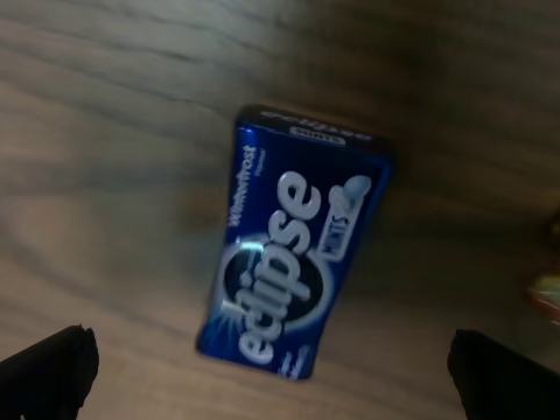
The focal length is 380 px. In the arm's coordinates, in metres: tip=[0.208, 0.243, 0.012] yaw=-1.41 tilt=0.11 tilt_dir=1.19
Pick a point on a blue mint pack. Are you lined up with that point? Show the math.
Blue mint pack: at (300, 238)
Where the gripper would land: (279, 321)
Error right in the picture ≈ 0.004 m
Error up in the picture ≈ 0.027 m
Picture right, in the arm's axes = (cos(yaw), sin(yaw)) = (cos(-1.41), sin(-1.41)) = (0.160, -0.987)
Picture up, in the arm's axes = (-sin(yaw), cos(yaw)) = (0.987, 0.160)
Move = error right · picture right + error up · picture up = 0.004 · (0.160, -0.987) + 0.027 · (0.987, 0.160) = (0.027, 0.000) m
Goal = tip + move = (0.208, 0.243) + (0.027, 0.000) = (0.235, 0.243) m
Distance to move = √(0.027² + 0.000²) = 0.027 m
Lined up (within 0.02 m)? 0.027 ≥ 0.02, so no
